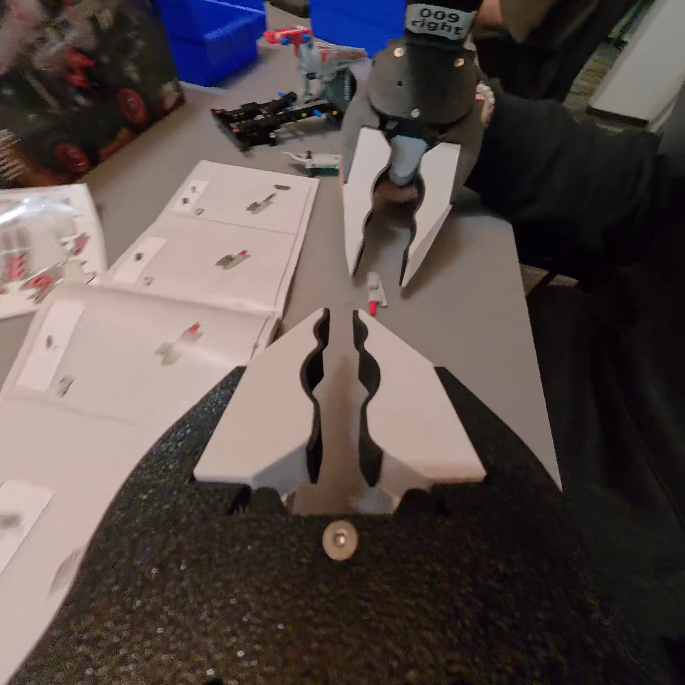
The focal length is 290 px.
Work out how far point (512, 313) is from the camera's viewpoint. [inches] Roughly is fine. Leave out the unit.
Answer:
9
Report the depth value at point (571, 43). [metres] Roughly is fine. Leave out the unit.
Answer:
0.83
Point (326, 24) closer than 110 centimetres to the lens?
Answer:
Yes
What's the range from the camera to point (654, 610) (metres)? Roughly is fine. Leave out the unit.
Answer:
0.14
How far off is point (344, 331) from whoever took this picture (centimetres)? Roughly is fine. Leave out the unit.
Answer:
21
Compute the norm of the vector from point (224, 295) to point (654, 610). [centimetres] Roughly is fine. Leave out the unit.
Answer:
30
